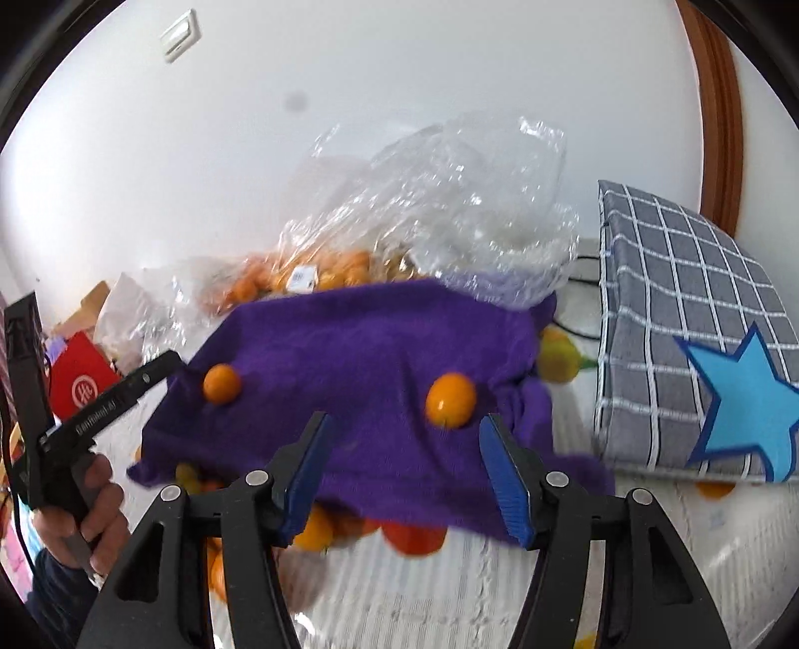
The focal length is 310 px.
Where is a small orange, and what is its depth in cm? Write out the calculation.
Location: (450, 402)
Endpoints: (442, 427), (460, 374)
Size in the image = √((460 - 442)² + (427 - 374)²) = 56 px
Actual size ≈ 3.6 cm
Depth = focal length · actual size / size in the image = 310 · 3.6 / 56 = 19.9 cm
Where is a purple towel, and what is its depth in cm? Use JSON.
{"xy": [362, 354], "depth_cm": 27.7}
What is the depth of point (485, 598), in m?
0.109
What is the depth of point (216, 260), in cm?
42.0
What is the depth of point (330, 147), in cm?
37.0
